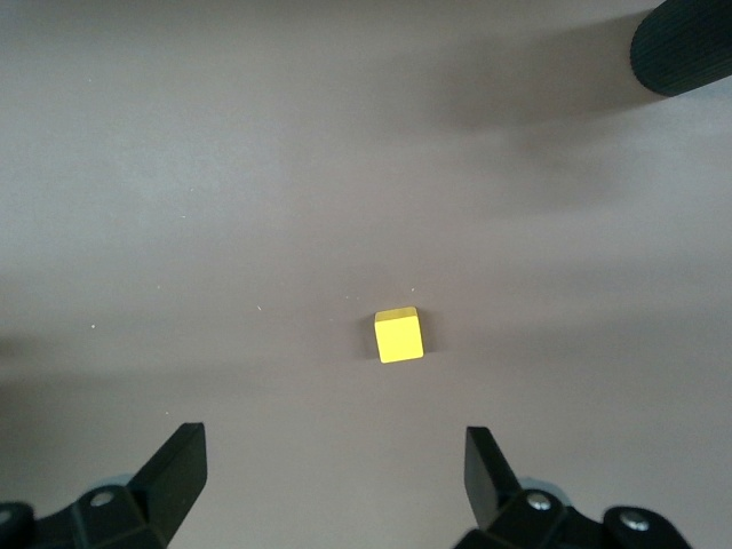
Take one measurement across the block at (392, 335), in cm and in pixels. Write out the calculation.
Actual size: about 5.2 cm
Endpoints: (375, 338), (421, 331)
Size in the image = sqrt((421 - 375)^2 + (338 - 331)^2) = 47 px
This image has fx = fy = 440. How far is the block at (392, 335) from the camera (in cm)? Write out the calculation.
Depth = focal length * actual size / size in the image = 440 * 5.2 / 47 = 48.7 cm
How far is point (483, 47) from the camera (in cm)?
48.7
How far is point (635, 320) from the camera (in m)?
0.527
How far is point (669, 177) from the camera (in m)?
0.499
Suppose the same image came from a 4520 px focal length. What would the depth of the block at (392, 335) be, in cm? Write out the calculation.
Depth = focal length * actual size / size in the image = 4520 * 5.2 / 47 = 500.1 cm
